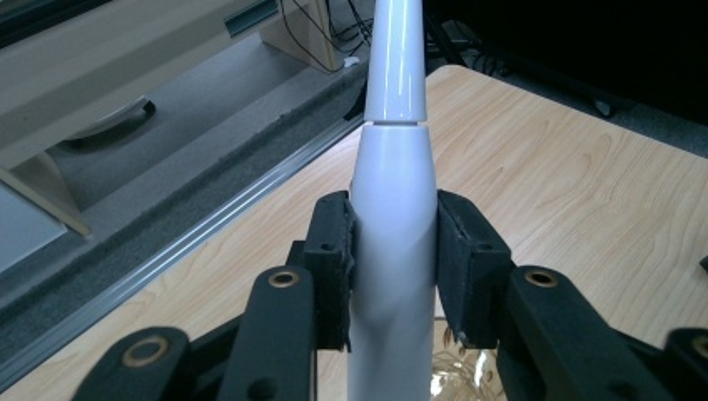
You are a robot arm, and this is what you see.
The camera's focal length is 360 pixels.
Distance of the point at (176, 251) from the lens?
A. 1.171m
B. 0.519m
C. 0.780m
A. 1.171m
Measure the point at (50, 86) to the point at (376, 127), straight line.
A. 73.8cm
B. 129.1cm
B. 129.1cm
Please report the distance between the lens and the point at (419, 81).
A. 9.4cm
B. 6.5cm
A. 9.4cm
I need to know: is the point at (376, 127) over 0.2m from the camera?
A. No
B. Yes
A. No
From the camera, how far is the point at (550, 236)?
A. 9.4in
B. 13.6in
B. 13.6in
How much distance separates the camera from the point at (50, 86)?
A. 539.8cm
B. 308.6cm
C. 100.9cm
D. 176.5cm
C. 100.9cm
